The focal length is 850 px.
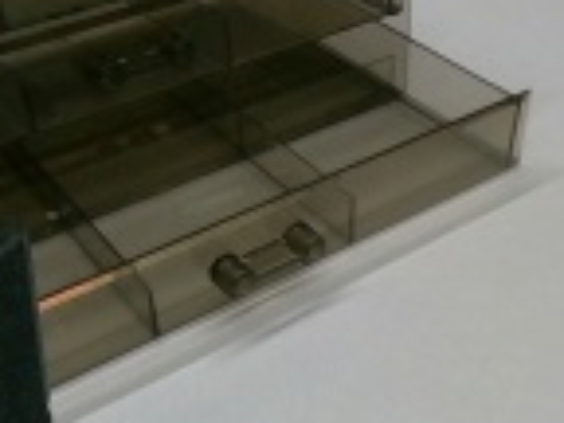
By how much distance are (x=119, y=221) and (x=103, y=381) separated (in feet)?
0.245

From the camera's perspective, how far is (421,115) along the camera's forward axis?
1.133 ft

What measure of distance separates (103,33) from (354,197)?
0.091 meters

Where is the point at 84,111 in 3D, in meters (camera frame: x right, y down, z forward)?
(-0.062, -0.031, 0.278)

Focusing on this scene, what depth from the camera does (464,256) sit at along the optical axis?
275mm

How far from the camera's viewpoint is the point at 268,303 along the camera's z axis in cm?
26.1

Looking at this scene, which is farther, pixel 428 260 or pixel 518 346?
pixel 428 260

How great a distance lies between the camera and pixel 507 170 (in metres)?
0.315

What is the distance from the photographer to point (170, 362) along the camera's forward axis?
0.242 meters

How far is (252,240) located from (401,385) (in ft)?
0.199

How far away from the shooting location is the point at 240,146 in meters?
0.324

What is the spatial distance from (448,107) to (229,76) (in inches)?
3.33

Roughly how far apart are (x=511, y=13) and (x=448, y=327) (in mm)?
246

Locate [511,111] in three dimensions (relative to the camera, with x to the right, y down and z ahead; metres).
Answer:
(0.079, -0.034, 0.295)

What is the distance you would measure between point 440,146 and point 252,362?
9.8cm

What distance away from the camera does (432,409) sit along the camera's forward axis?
0.723 feet

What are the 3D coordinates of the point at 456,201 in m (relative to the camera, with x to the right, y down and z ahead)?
(0.062, -0.003, 0.301)

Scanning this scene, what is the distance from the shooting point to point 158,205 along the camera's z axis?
0.997ft

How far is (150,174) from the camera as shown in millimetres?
313
